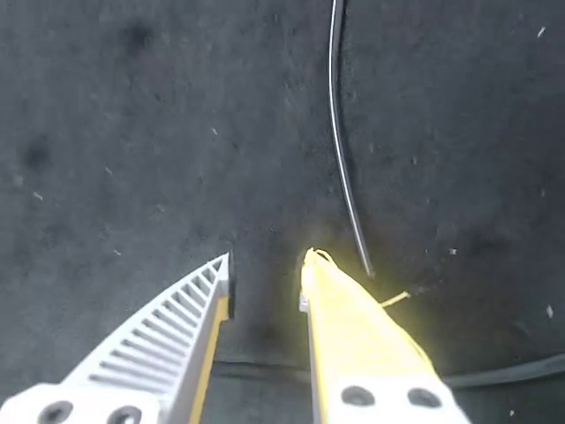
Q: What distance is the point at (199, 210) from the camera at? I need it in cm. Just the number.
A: 15.0
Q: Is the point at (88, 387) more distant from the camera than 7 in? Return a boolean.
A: False
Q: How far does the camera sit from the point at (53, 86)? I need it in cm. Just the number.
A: 16.1
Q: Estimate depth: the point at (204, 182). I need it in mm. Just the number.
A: 151
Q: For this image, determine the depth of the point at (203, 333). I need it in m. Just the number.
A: 0.092
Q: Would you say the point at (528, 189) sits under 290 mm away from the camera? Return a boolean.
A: True
